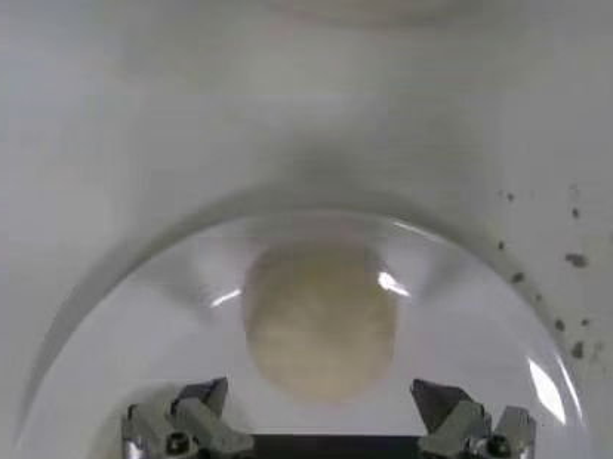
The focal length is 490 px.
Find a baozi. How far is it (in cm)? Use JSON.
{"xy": [319, 320], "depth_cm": 27.2}
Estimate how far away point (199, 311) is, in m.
0.262
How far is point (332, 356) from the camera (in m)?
0.276
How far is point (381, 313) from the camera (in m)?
0.275
